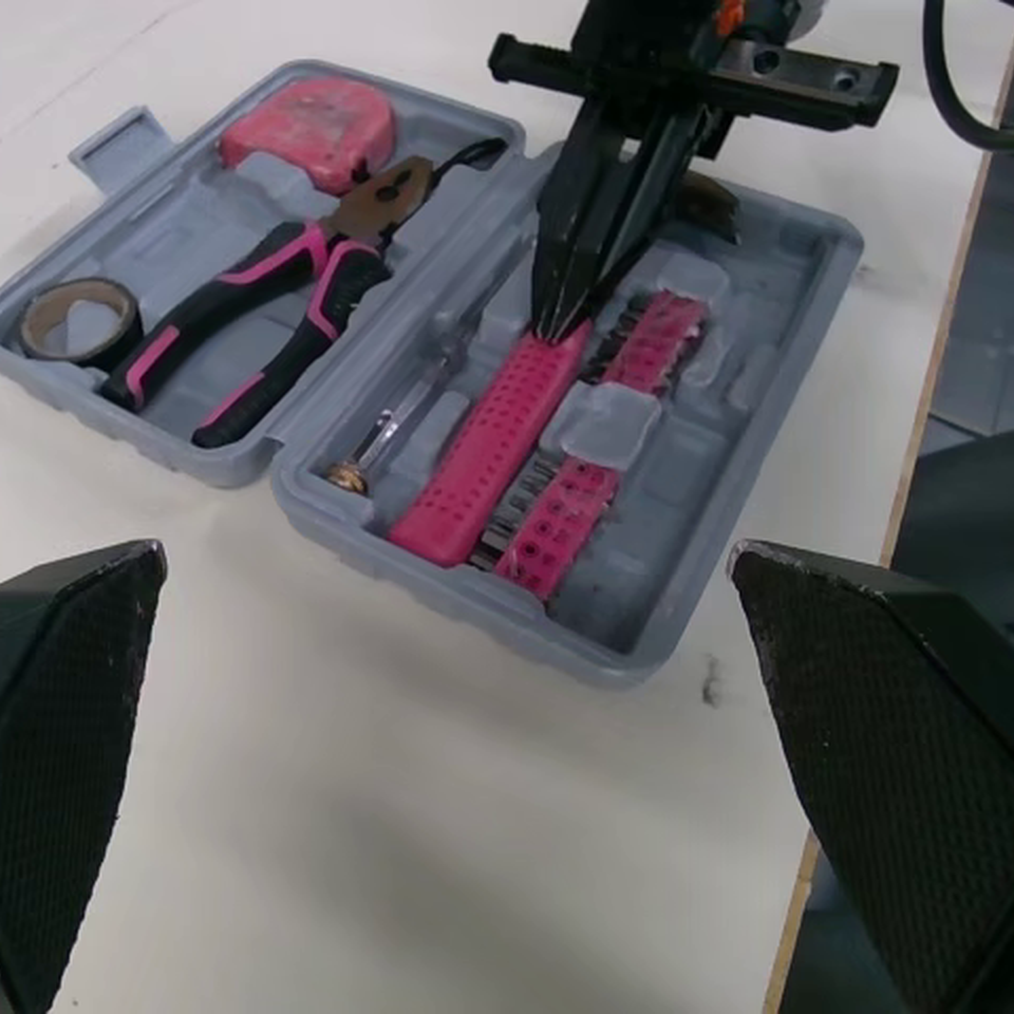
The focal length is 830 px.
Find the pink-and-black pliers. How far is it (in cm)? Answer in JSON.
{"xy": [205, 313], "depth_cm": 28.5}
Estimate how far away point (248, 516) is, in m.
0.252
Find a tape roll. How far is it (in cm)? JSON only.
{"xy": [81, 317], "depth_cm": 29.5}
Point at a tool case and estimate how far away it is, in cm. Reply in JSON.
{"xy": [715, 489], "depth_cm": 23.8}
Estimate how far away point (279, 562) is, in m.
0.243
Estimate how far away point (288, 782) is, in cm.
20.8
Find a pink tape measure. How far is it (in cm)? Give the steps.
Position in the image: (307, 129)
Edges: (249, 112), (392, 150)
Size in pixels = sqrt((392 - 249)**2 + (150 - 112)**2) = 148 px
Physical size ~ 6.4 cm
Distance from the camera = focal length * physical size / size in pixels = 830 * 6.4 / 148 = 35.9 cm
